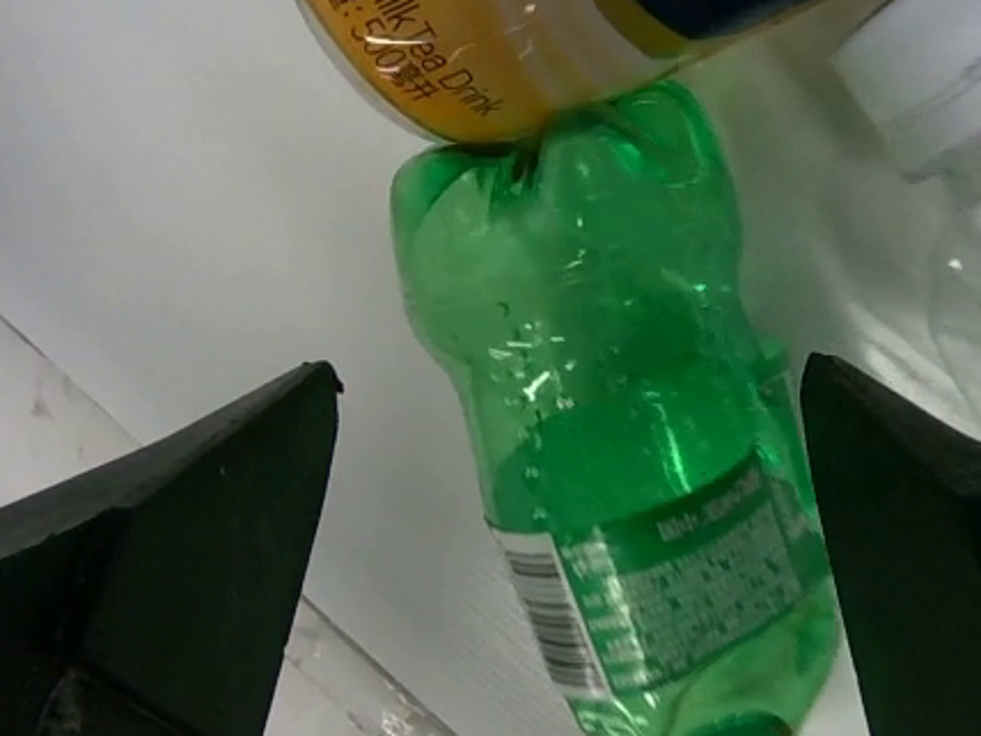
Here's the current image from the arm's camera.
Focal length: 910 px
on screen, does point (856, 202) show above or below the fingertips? above
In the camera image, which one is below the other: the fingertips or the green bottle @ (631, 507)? the green bottle @ (631, 507)
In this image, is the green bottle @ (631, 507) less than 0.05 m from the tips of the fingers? yep
